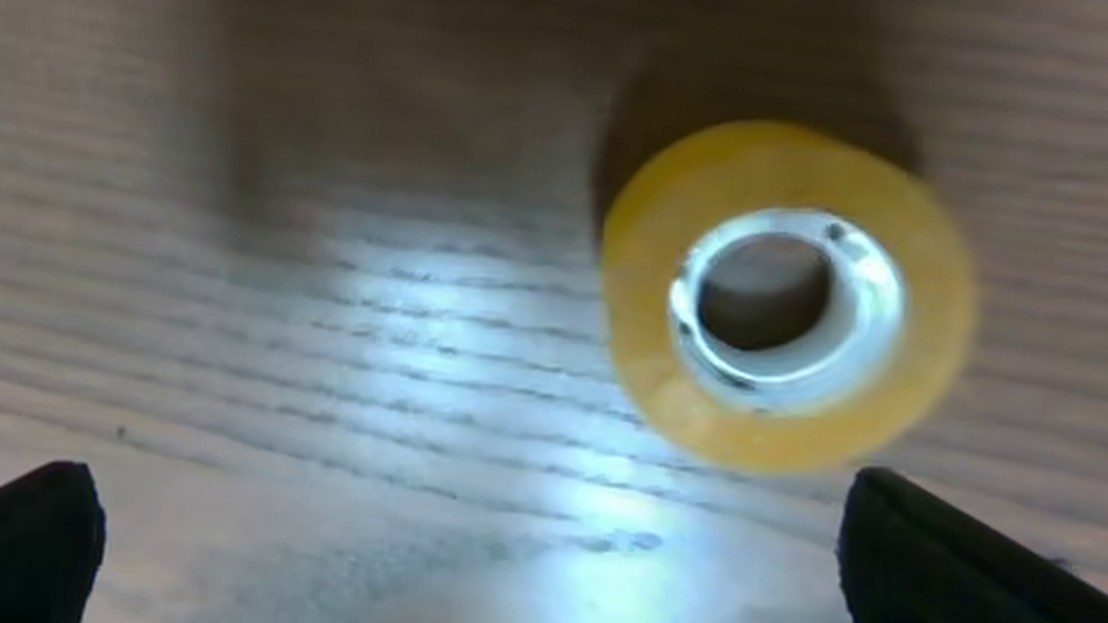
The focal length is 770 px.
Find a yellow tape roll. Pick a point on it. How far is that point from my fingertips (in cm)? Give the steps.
Where the fingertips would meet: pixel (451, 510), depth ≈ 9.5 cm
Yellow tape roll: pixel (754, 176), depth ≈ 11.2 cm
Ahead = object depth - fingertip depth = 11.2 - 9.5 = 1.7 cm
Right of the fingertips ≈ 4.4 cm
Down from the fingertips ≈ -4.3 cm
Total distance = sqrt(ahead^2 + right^2 + down^2) = sqrt(1.7^2 + 4.4^2 + (-4.3)^2) = 6.4 cm
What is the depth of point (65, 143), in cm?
14.0
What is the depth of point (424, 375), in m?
0.15
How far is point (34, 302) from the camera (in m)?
0.15
